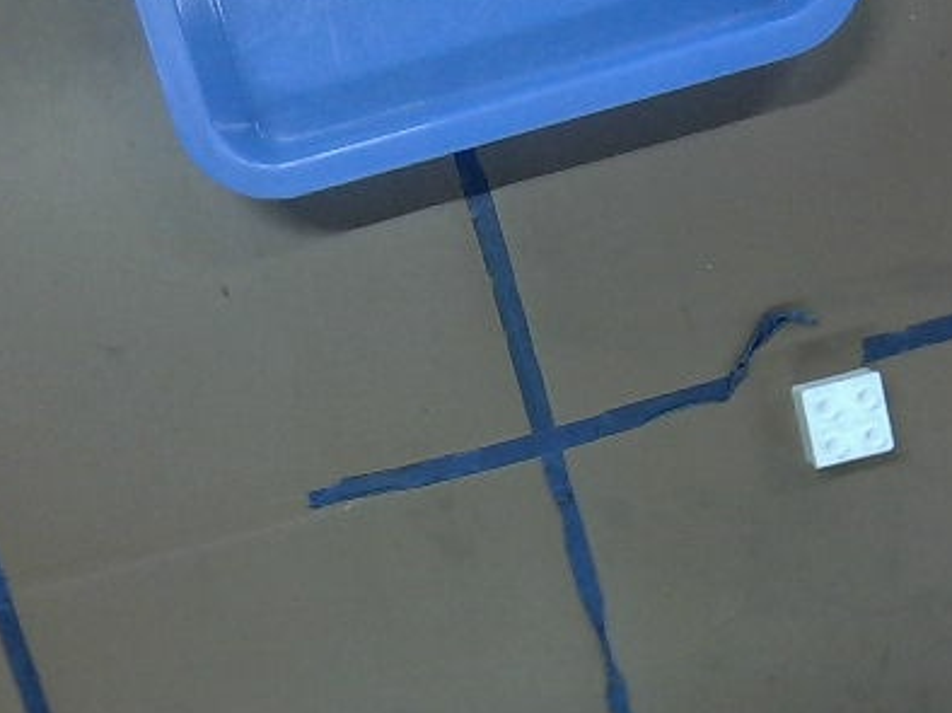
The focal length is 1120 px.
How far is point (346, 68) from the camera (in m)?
0.444
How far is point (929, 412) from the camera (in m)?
0.464
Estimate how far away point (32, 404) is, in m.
0.464
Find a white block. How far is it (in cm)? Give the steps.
Position in the image: (842, 412)
Endpoints: (799, 429), (886, 407)
Apparent size = sqrt((886 - 799)^2 + (429 - 407)^2) = 90 px
Physical size: about 3.5 cm
Distance from the camera = focal length * physical size / apparent size = 1120 * 3.5 / 90 = 43.6 cm
